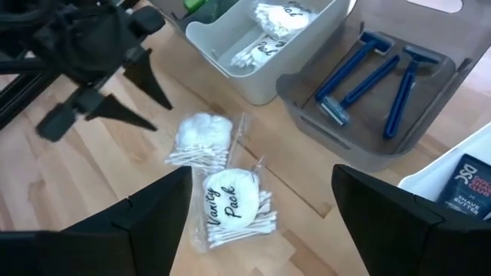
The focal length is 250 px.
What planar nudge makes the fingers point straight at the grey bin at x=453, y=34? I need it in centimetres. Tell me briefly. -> Roughly 22.2 cm to the right and 6.5 cm up.
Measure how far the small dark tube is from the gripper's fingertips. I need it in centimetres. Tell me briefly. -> 22.2 cm, roughly.
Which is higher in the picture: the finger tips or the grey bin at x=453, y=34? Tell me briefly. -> The grey bin at x=453, y=34 is higher in the picture.
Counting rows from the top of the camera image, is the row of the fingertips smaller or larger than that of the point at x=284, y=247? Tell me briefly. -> The row number is smaller for the fingertips.
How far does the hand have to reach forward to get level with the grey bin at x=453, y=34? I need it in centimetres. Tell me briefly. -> Looks like 20.4 cm.
